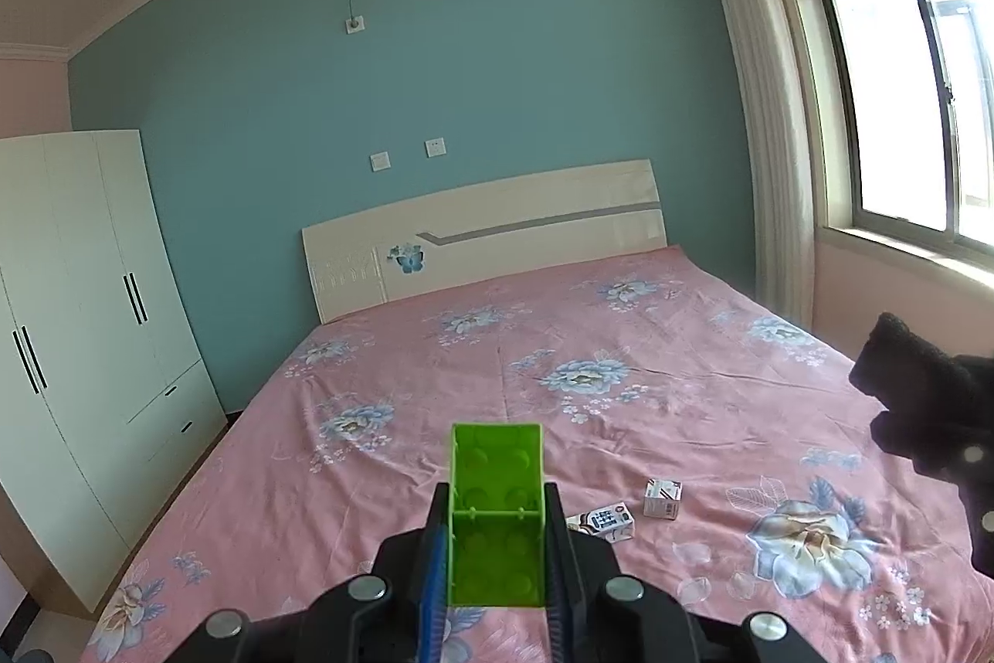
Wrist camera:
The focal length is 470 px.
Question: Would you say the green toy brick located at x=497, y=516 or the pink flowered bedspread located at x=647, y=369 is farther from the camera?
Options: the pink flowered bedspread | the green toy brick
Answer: the pink flowered bedspread

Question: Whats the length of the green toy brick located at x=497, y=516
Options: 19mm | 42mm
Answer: 42mm

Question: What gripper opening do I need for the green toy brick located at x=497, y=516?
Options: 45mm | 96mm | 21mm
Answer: 21mm

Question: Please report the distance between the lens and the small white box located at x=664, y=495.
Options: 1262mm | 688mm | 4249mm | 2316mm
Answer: 688mm

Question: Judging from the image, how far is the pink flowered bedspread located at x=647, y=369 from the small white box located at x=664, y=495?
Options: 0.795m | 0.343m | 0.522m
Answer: 0.522m

